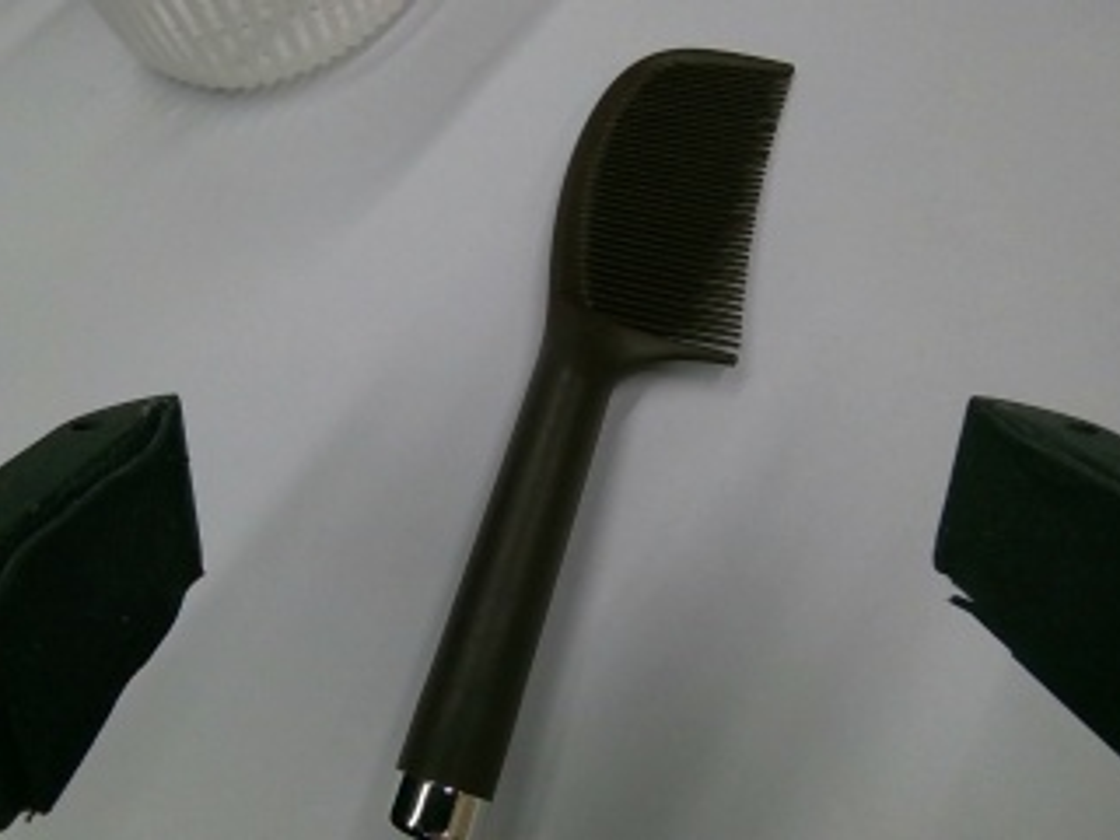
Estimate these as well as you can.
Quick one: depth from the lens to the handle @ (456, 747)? 131mm.
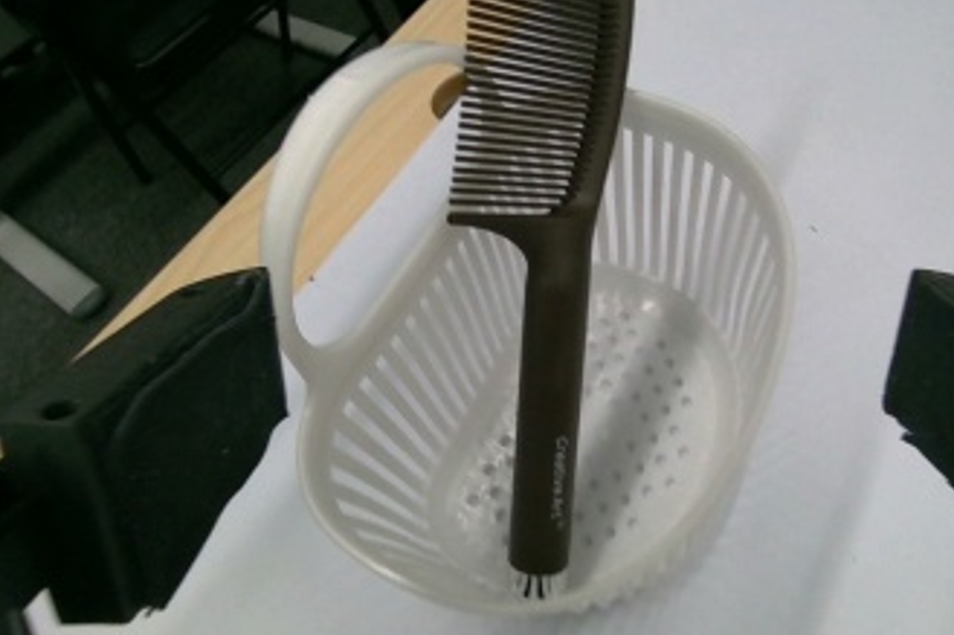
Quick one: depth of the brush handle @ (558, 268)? 160mm.
